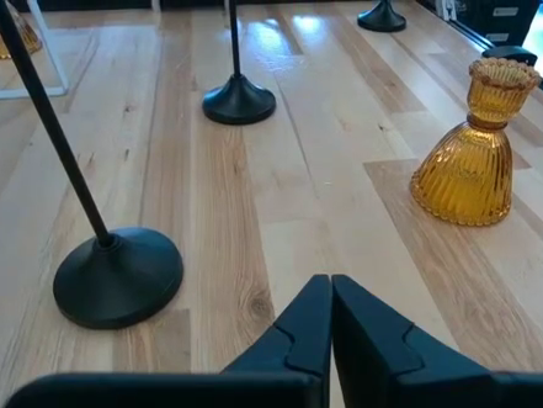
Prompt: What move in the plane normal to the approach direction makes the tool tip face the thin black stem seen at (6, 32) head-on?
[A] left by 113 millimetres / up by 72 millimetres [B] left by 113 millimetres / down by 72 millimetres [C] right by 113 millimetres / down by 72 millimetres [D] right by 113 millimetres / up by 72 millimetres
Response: [A] left by 113 millimetres / up by 72 millimetres

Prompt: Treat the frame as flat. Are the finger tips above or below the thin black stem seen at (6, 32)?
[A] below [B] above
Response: [A] below

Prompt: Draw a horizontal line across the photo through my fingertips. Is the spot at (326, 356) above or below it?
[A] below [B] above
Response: [A] below

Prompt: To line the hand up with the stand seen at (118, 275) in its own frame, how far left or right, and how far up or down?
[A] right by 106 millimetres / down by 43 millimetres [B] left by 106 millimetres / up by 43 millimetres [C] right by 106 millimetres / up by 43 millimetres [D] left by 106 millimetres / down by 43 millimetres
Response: [D] left by 106 millimetres / down by 43 millimetres

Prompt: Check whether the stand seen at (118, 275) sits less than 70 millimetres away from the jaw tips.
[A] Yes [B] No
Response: [B] No

